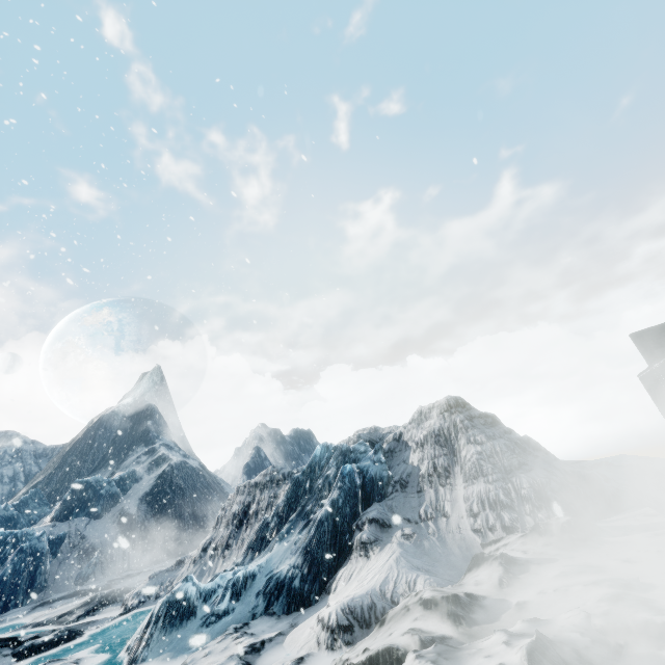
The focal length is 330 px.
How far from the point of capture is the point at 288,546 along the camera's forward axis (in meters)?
12.2

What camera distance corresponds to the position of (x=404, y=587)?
791 centimetres

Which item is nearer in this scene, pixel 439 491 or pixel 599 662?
pixel 599 662

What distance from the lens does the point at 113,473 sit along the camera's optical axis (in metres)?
45.7

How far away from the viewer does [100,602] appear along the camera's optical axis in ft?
57.3

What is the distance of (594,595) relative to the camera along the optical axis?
14.5 ft

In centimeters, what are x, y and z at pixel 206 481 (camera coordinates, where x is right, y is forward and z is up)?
(-1631, 4297, -1927)

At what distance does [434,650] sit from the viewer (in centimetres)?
390

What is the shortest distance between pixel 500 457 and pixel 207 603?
10.5 m

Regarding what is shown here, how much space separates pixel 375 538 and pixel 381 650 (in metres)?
6.56

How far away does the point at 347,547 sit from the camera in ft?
36.0

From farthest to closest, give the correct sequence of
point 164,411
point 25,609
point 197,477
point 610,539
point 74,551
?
1. point 164,411
2. point 197,477
3. point 74,551
4. point 25,609
5. point 610,539

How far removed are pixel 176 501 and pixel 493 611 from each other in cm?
4113

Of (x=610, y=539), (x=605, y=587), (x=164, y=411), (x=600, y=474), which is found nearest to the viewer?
(x=605, y=587)

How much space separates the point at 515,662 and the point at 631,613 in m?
1.87

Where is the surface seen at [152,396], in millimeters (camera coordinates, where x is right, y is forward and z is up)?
(-34768, 64125, -12324)

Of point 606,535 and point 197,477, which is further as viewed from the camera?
point 197,477

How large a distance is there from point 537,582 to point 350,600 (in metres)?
4.32

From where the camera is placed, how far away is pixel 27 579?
27.0 meters

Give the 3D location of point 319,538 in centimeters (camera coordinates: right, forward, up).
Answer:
(-44, 1127, -699)

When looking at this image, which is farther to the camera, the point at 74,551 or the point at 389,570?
the point at 74,551

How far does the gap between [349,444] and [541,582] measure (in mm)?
15049

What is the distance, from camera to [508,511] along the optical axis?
9477 millimetres
